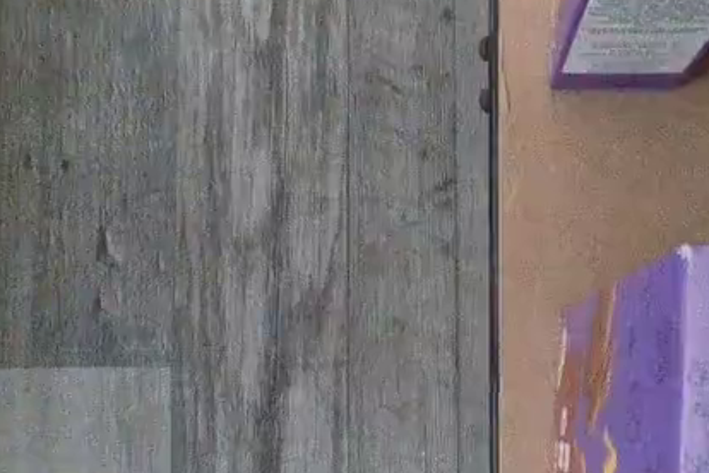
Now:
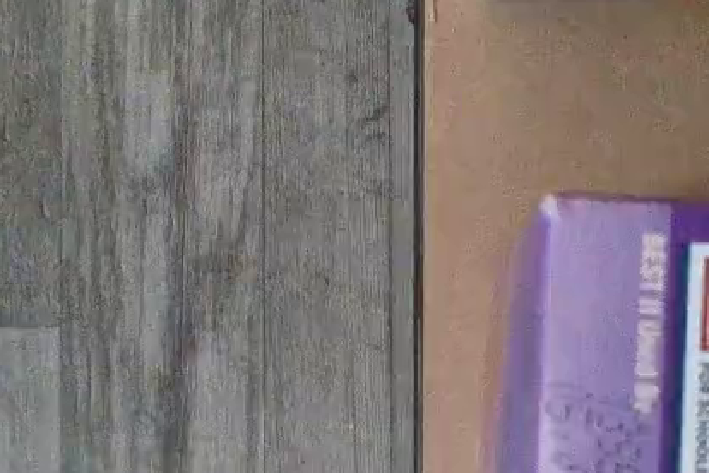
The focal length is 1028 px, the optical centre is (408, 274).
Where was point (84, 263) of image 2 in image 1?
[193, 310]
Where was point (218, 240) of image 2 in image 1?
[308, 291]
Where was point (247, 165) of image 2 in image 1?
[334, 227]
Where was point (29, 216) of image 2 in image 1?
[147, 271]
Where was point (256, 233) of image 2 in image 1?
[341, 286]
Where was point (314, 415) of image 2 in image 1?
[390, 443]
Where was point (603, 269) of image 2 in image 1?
out of view
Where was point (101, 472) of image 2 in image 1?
out of view
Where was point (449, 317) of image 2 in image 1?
[521, 354]
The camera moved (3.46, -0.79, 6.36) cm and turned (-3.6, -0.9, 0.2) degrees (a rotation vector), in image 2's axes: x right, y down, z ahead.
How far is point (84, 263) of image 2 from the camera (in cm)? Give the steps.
In image 1: (193, 310)
Lens distortion: small
With the camera's turn undone = (193, 310) rotated by (3.6, 0.9, -0.2) degrees = (210, 246)
Shift in x = 210 - 84 = 126 px
Pixels from centre = 210 - 408 = -198 px
Depth = (focal length · move right - pixels from centre · move ahead) / shift = (1028 · 3.46 - (-198) · 6.36) / 126 = (3556.88 - (-1259.28)) / 126 = 4816.16 / 126 = 38.2 cm
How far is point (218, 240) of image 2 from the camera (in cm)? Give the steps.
In image 1: (308, 291)
Lens distortion: small
With the camera's turn undone = (308, 291) rotated by (3.6, 0.9, -0.2) degrees = (324, 227)
Shift in x = 324 - 218 = 106 px
Pixels from centre = 324 - 408 = -84 px
Depth = (focal length · move right - pixels from centre · move ahead) / shift = (1028 · 3.46 - (-84) · 6.36) / 106 = (3556.88 - (-534.24)) / 106 = 4091.12 / 106 = 38.6 cm
